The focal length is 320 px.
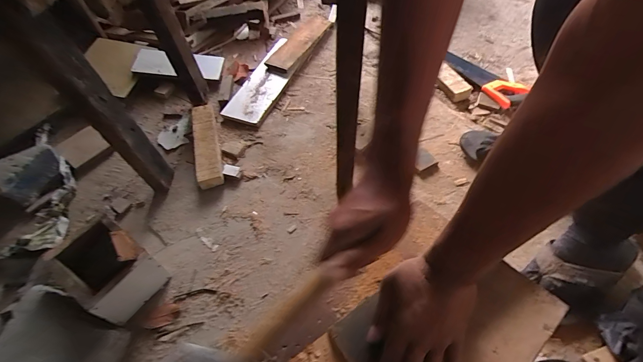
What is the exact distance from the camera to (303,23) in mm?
1173

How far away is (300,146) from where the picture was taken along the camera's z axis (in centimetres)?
85.2

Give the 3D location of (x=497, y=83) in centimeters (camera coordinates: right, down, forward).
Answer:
(52.2, -29.0, 95.8)

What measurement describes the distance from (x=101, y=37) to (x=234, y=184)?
0.776 metres

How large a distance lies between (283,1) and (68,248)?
1094 millimetres

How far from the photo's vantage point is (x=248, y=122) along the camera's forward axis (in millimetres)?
902

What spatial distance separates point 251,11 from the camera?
3.841 ft

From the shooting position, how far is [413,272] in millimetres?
343

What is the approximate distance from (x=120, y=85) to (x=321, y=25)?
2.265 feet

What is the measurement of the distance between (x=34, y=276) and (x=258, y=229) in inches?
18.40

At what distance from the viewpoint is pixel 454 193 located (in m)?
0.742

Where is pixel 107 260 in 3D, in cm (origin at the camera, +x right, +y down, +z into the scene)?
(-41.0, 15.3, 62.1)

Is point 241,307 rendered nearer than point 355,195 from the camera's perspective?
No

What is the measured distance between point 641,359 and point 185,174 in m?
0.916

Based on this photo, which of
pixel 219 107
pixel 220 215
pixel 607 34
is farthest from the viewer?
pixel 219 107

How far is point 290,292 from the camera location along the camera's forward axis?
2.069 feet

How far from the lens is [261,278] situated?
0.648 meters

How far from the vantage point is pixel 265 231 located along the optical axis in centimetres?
70.9

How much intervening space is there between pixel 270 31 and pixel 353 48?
2.662 ft

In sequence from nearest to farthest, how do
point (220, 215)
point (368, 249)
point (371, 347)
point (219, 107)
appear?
point (368, 249)
point (371, 347)
point (220, 215)
point (219, 107)

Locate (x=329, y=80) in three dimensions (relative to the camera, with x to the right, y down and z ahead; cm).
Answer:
(2.4, -31.0, 99.9)

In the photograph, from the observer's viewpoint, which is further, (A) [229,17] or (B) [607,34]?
(A) [229,17]

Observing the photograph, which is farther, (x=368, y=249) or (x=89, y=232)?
(x=89, y=232)
